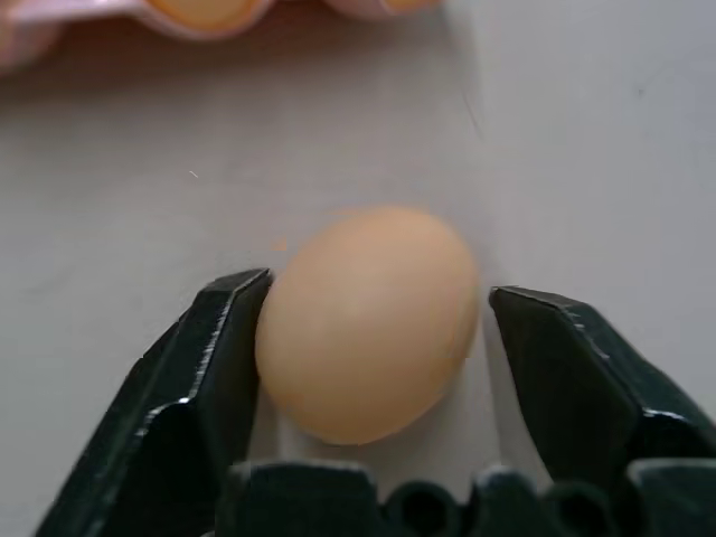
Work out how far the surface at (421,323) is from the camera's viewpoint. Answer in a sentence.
From the viewpoint of this photo, the surface at (421,323) is 7.6 centimetres away.
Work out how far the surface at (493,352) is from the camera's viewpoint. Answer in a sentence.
From the viewpoint of this photo, the surface at (493,352) is 9.9 centimetres away.
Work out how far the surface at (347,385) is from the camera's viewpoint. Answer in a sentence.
From the viewpoint of this photo, the surface at (347,385) is 7.3 centimetres away.
